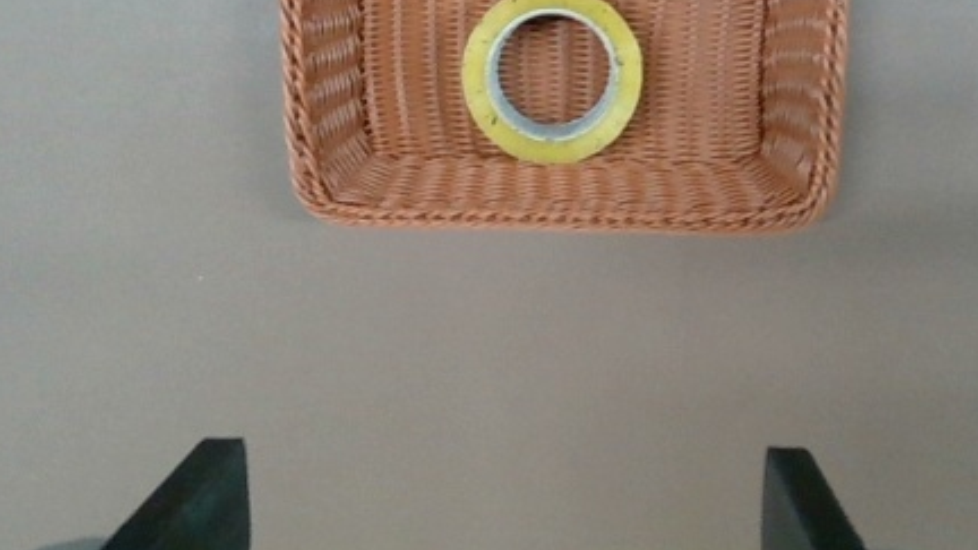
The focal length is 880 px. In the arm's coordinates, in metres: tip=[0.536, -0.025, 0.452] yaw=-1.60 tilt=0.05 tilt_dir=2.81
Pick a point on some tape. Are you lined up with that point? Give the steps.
Tape: at (551, 143)
Where the gripper would land: (556, 168)
Error right in the picture ≈ -0.003 m
Error up in the picture ≈ 0.021 m
Picture right, in the arm's axes = (cos(yaw), sin(yaw)) = (cos(-1.60), sin(-1.60)) = (-0.029, -1.000)
Picture up, in the arm's axes = (-sin(yaw), cos(yaw)) = (1.000, -0.029)
Move = error right * picture right + error up * picture up = -0.003 * (-0.029, -1.000) + 0.021 * (1.000, -0.029) = (0.021, 0.002) m
New position = tip + move = (0.536, -0.025) + (0.021, 0.002) = (0.557, -0.023) m
Distance to move = sqrt(0.021^2 + 0.002^2) = 0.021 m
Lined up (within 0.02 m)? 0.021 >= 0.02, so no
